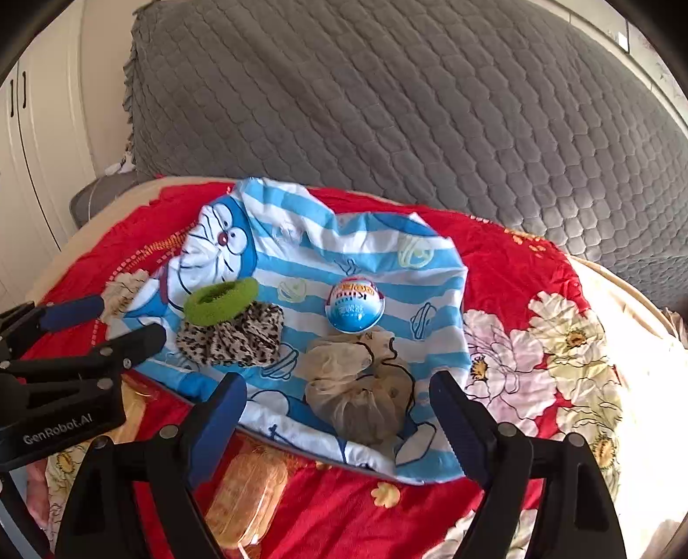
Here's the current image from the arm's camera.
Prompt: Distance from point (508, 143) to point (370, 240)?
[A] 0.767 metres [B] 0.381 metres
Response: B

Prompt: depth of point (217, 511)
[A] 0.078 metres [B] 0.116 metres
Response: B

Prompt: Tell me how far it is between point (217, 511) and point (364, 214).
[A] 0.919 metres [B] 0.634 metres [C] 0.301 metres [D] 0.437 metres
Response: C

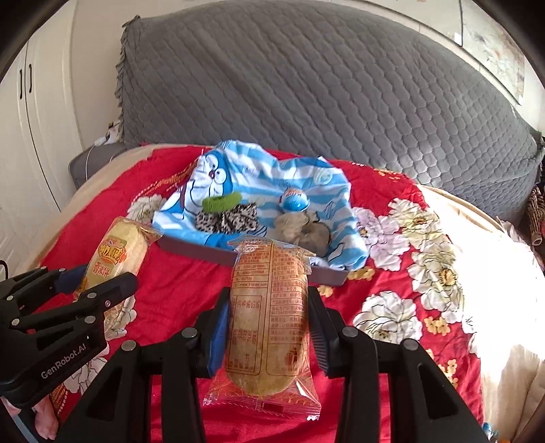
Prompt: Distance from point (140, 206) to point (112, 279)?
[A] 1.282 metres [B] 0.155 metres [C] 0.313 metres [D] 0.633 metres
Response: C

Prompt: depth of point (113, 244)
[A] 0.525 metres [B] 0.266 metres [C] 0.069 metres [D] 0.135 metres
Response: D

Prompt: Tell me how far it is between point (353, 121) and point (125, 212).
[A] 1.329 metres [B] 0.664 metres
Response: B

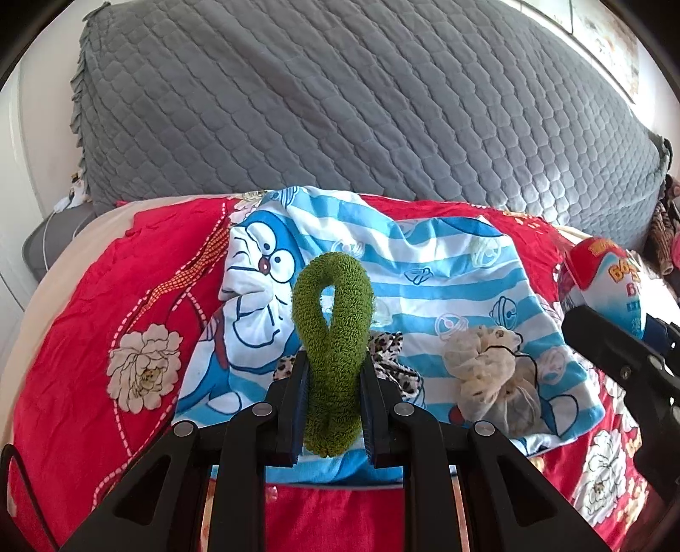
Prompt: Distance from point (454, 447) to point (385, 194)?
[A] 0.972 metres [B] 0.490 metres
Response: B

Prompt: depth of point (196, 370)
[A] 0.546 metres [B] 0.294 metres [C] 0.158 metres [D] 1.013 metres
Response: C

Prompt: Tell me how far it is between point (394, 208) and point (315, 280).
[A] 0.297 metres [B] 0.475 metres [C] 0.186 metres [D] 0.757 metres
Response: A

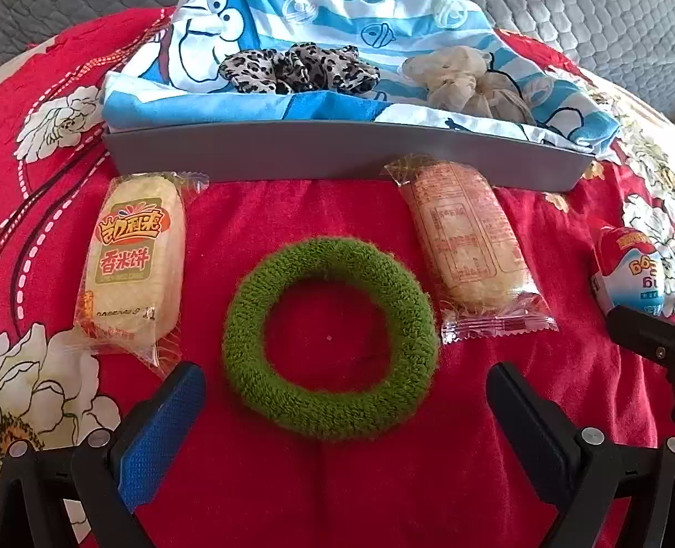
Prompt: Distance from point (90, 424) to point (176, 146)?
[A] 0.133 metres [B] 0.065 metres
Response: A

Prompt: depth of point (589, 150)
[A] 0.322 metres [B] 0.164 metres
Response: B

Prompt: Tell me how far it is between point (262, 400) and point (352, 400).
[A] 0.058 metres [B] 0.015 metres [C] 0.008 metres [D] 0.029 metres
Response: D

